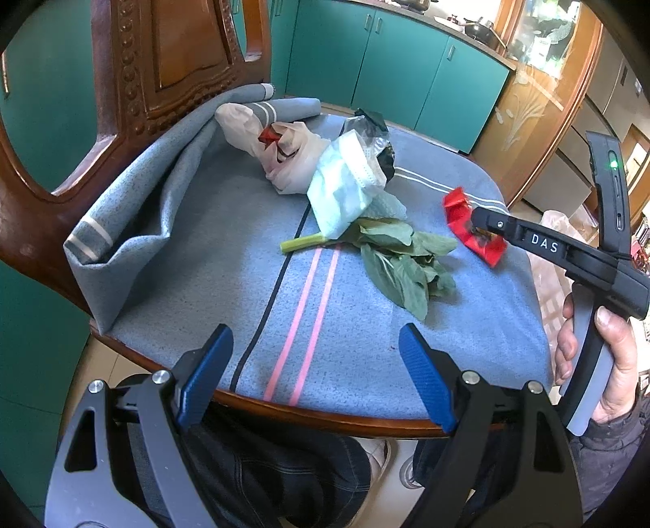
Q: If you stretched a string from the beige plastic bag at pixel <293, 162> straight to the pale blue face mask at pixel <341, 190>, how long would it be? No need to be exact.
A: approx 6cm
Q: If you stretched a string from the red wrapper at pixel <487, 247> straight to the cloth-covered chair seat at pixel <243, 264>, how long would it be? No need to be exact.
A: approx 22cm
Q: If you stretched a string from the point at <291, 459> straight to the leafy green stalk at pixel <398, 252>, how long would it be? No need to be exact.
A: approx 33cm
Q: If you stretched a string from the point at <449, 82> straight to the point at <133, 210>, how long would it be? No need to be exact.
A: approx 161cm
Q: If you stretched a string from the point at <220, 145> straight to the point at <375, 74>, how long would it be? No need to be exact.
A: approx 139cm
